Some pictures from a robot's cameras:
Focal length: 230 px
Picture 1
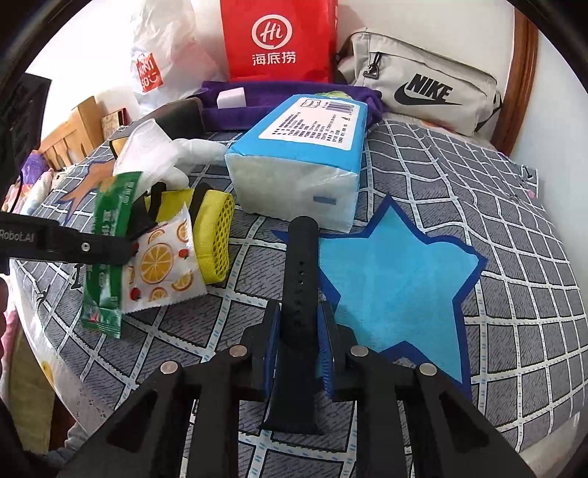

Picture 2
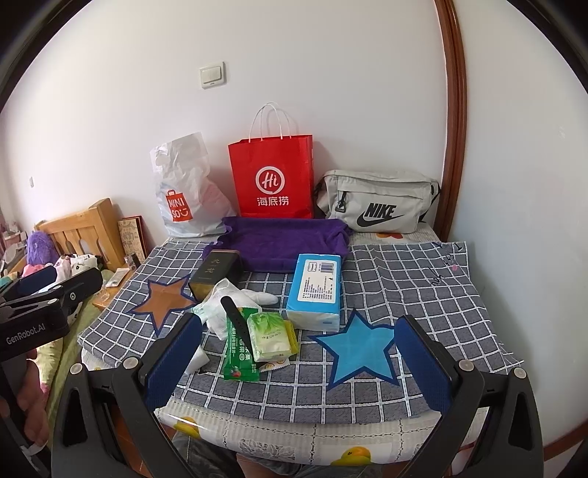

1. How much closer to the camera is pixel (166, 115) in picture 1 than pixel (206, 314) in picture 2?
18.0 centimetres.
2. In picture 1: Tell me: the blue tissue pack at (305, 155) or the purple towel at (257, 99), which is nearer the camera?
The blue tissue pack.
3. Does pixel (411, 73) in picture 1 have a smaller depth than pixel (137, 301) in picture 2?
Yes.
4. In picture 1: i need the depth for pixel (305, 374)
~10.1 centimetres.
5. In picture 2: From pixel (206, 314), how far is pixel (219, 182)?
~53.7 centimetres.
